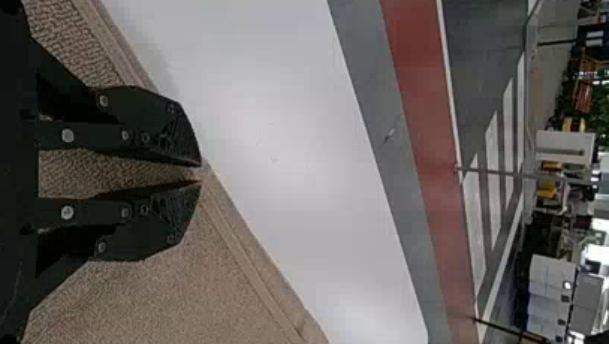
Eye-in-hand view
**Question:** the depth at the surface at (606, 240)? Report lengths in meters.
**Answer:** 7.96 m

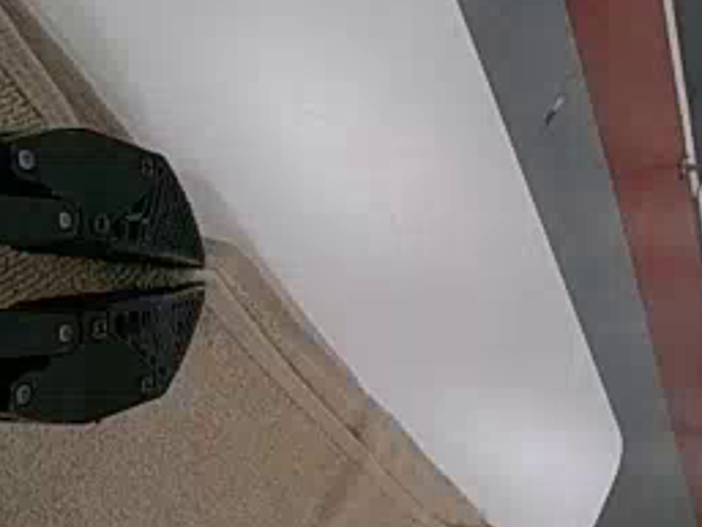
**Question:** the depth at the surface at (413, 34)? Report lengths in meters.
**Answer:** 0.33 m

